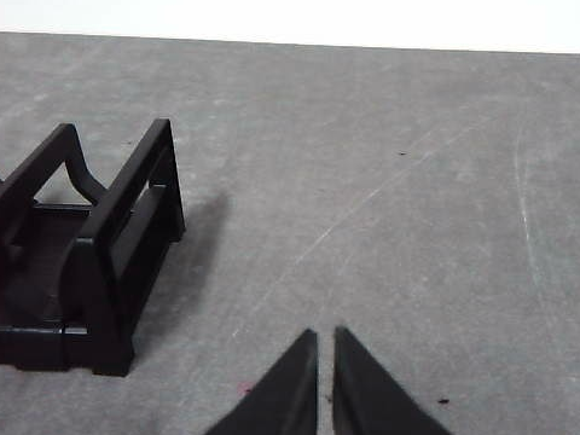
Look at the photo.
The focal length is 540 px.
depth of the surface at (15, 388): 0.255 m
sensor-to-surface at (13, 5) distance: 0.692 m
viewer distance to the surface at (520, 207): 0.381 m
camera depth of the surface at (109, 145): 0.454 m
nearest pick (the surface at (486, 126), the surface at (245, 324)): The surface at (245, 324)
